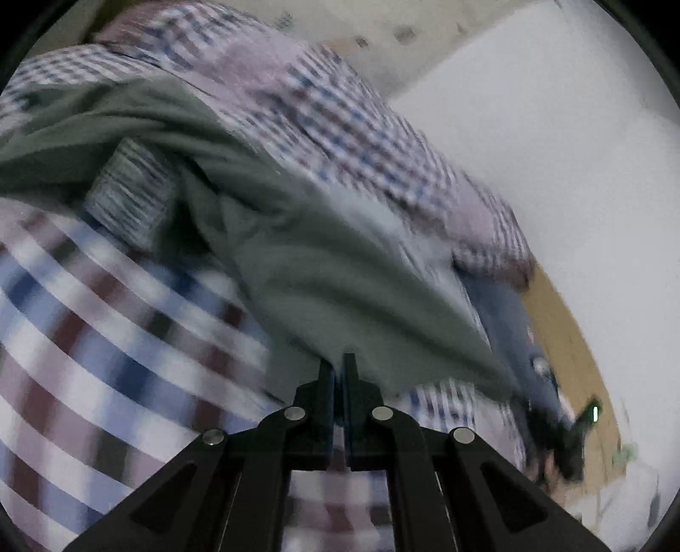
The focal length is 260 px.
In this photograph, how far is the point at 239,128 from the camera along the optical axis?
15.26 inches

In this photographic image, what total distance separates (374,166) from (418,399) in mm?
600

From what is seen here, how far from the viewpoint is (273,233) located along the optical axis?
0.16m

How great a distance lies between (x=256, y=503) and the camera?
44 mm

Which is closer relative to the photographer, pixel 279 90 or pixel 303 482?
pixel 303 482

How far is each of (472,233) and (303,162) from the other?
0.63m

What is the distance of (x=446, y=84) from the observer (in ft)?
2.56

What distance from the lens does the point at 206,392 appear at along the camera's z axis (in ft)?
0.45

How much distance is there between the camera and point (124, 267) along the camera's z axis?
0.466 feet

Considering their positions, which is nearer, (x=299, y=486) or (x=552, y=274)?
(x=299, y=486)

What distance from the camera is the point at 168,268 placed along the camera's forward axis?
17.5 cm

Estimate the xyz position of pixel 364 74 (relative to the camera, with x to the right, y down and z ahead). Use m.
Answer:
(0.121, -0.898, 0.784)

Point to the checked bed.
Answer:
(98, 323)

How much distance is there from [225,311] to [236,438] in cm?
14.3

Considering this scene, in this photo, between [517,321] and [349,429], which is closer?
[349,429]

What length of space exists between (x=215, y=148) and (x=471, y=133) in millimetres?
1268

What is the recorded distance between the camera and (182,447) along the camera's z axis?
106 millimetres

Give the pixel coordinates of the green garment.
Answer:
(340, 272)

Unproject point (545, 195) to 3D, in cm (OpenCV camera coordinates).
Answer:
(125.7, -59.3, 111.0)
